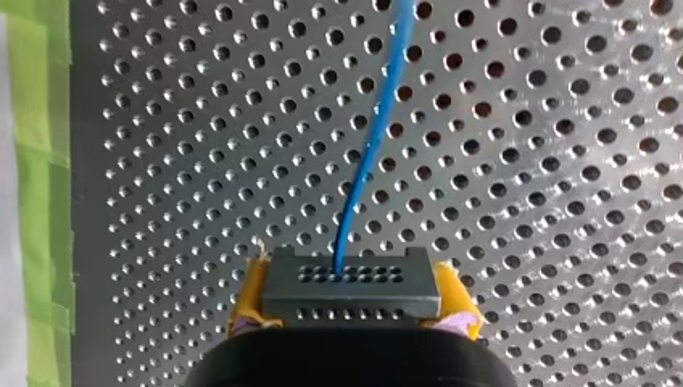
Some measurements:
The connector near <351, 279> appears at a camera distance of 11.9 centimetres.
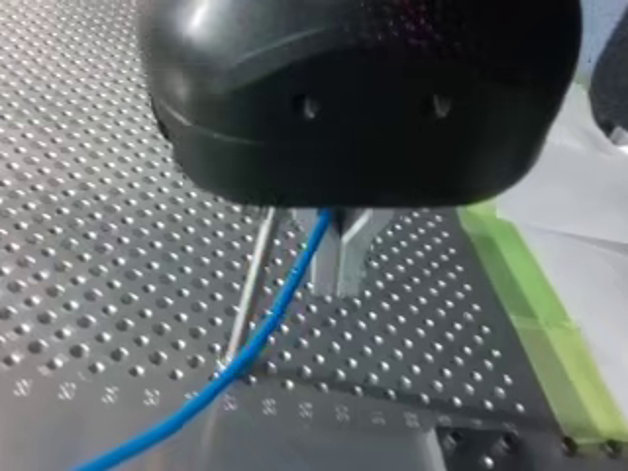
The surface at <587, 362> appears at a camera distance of 40.5 centimetres.
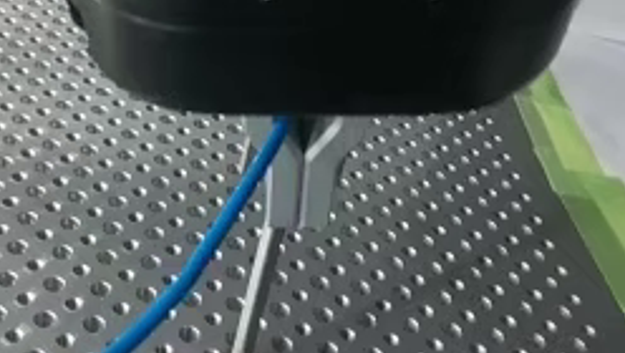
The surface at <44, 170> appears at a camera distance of 38.6 centimetres.
